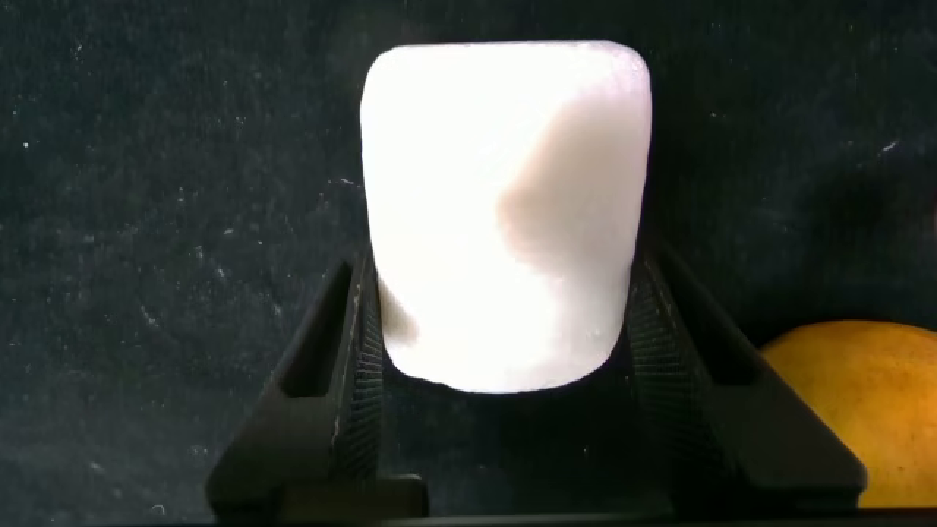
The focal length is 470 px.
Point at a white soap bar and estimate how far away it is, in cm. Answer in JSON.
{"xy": [505, 125], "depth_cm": 9.2}
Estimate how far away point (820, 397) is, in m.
0.116
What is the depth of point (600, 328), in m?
0.114
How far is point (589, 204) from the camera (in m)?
0.099
